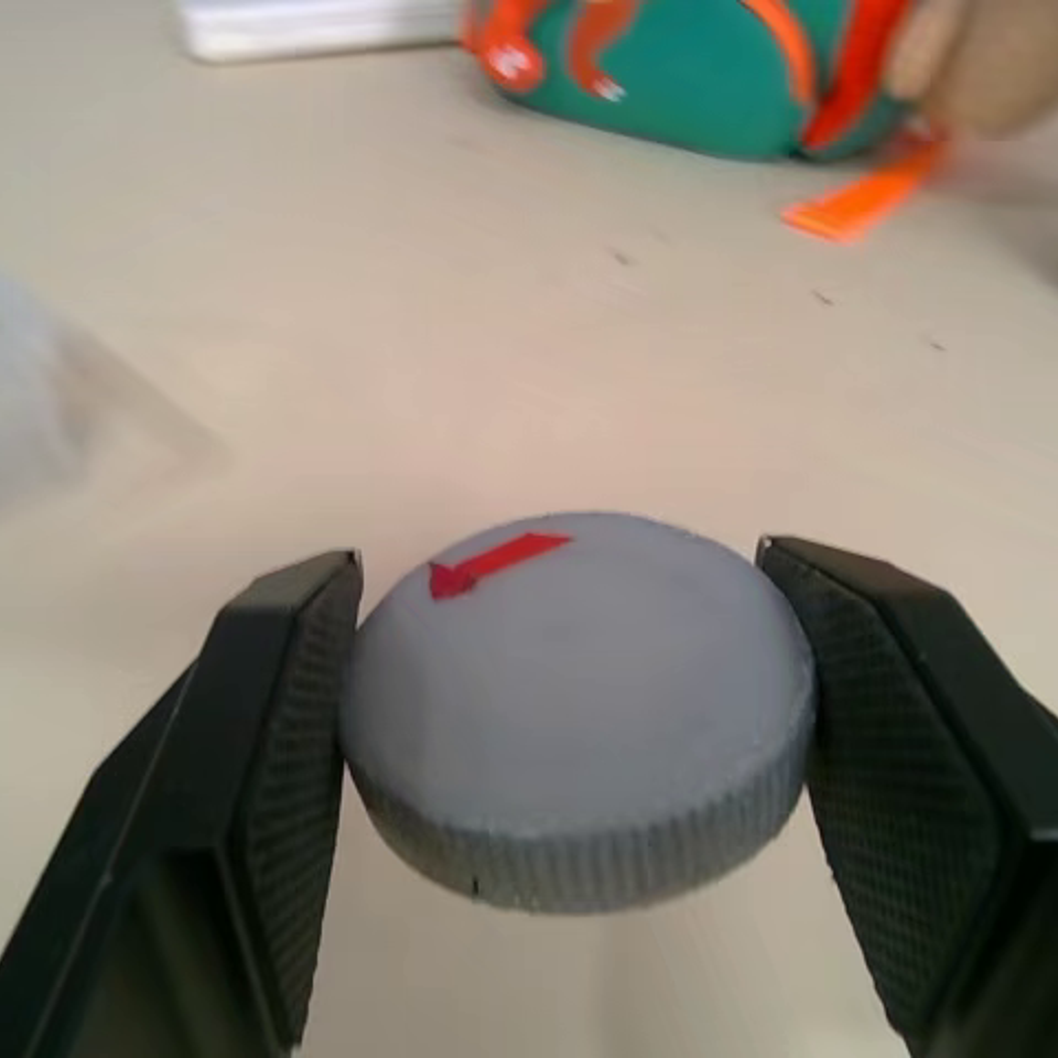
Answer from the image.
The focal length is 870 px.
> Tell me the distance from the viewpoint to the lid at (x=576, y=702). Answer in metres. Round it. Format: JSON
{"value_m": 0.08}
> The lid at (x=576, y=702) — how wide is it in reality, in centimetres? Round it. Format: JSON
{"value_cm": 4}
